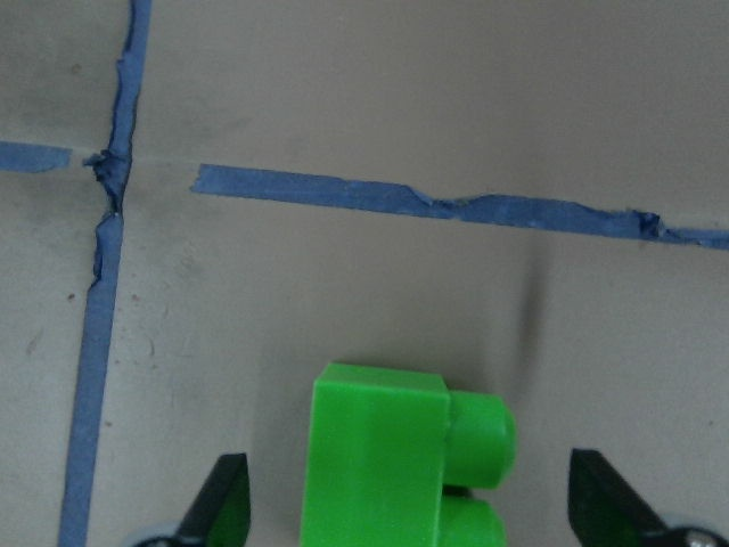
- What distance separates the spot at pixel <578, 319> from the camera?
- 17.2 cm
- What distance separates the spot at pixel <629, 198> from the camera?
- 17.1 cm
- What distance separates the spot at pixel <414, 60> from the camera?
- 17.6 cm
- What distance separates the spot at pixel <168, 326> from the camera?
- 18.2 cm
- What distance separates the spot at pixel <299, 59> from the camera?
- 17.9 cm
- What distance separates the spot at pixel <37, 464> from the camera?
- 18.6 cm
